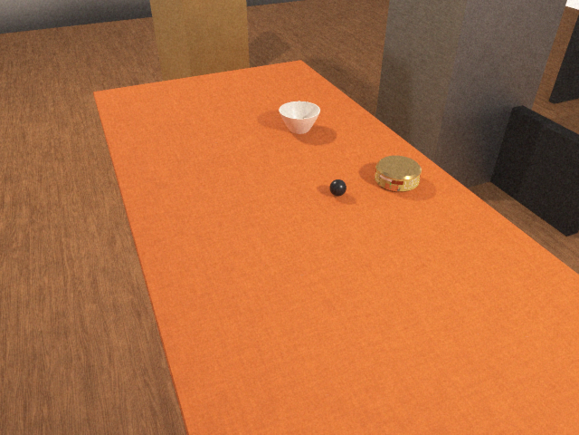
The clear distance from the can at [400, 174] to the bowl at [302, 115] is 0.198 m.
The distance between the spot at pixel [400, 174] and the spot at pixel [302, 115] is 0.330 m.
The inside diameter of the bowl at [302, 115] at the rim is 0.089 m.
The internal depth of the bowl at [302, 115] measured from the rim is 0.045 m.
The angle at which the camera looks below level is 38°.
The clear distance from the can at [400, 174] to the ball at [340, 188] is 0.069 m.
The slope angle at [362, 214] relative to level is 0°.
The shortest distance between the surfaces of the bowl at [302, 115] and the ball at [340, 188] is 0.213 m.
